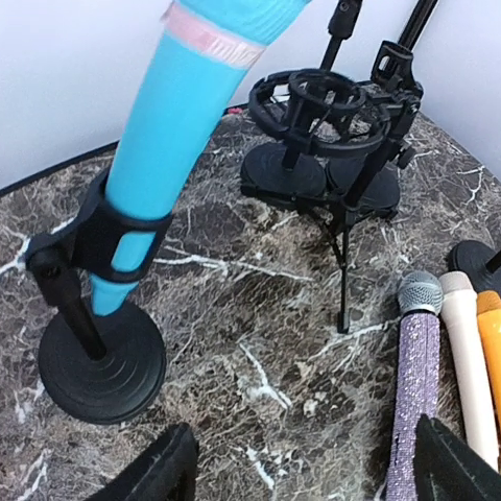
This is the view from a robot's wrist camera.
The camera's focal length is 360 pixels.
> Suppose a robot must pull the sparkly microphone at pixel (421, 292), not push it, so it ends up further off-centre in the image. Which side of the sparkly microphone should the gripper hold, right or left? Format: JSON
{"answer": "right"}
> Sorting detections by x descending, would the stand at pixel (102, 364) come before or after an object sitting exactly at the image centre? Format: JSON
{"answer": "after"}
